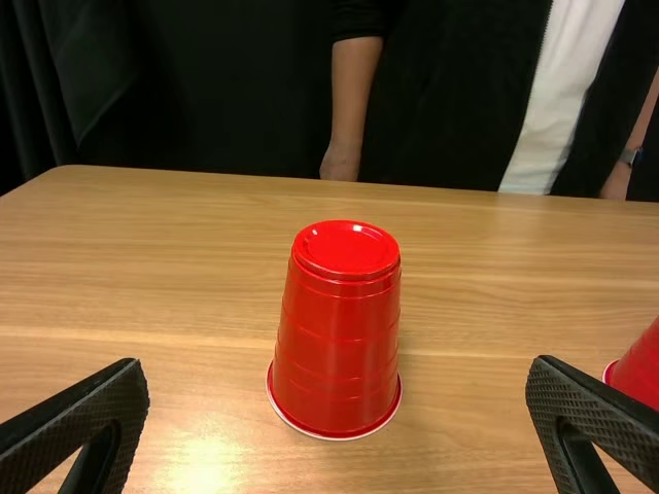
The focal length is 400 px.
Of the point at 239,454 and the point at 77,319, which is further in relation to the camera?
the point at 77,319

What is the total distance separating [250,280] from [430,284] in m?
0.176

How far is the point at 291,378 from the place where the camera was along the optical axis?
9.63 inches

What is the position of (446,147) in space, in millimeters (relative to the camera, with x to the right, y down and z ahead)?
(175, -150, 620)

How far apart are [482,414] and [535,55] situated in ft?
1.656

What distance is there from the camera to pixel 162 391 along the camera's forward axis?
0.270 m

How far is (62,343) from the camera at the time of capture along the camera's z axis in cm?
30.0

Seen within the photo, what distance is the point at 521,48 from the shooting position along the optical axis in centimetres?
54.9

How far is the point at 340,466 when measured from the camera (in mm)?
233

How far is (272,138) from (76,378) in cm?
45.4

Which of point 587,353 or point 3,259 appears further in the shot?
point 3,259

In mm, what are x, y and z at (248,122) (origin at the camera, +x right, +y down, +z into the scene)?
(-131, -191, 627)

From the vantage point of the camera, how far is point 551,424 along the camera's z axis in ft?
0.241

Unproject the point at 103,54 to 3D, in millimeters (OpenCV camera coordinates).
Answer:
(-329, -274, 570)

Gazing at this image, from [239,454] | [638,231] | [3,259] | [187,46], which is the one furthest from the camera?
[187,46]

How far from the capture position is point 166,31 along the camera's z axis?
0.570m

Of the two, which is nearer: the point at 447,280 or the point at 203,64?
the point at 447,280

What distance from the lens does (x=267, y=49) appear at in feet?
1.896

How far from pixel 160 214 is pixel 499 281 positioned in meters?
0.395

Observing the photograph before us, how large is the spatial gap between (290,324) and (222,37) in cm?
49.9

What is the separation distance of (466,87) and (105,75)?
20.72 inches

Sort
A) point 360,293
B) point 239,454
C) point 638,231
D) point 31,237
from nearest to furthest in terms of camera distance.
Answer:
1. point 360,293
2. point 239,454
3. point 31,237
4. point 638,231

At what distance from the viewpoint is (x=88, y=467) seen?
0.063 meters
